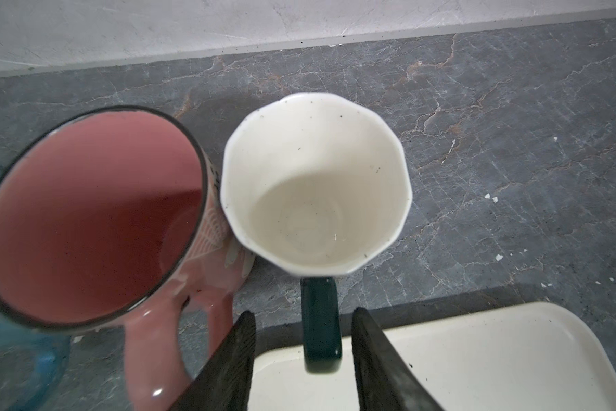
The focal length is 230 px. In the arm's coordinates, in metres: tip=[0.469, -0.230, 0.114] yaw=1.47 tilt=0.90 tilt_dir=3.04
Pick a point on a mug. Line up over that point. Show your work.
Mug: at (97, 194)
Going straight down, the gripper lands at: (302, 327)
Offset right in the picture ≈ -0.109 m
Offset up in the picture ≈ 0.058 m
Picture right, in the arm's axes = (cos(yaw), sin(yaw)) = (cos(1.47), sin(1.47)) = (0.101, 0.995)
Picture up, in the arm's axes = (-sin(yaw), cos(yaw)) = (-0.995, 0.101)
Move = offset right * picture right + offset up * picture up = -0.109 * (0.101, 0.995) + 0.058 * (-0.995, 0.101) = (-0.069, -0.103) m
Target = tip + move = (0.469, -0.230) + (-0.069, -0.103) = (0.400, -0.333) m
Distance to move = sqrt((-0.069)^2 + (-0.103)^2) = 0.124 m
Lined up already (within 0.02 m)? 0.124 >= 0.02, so no
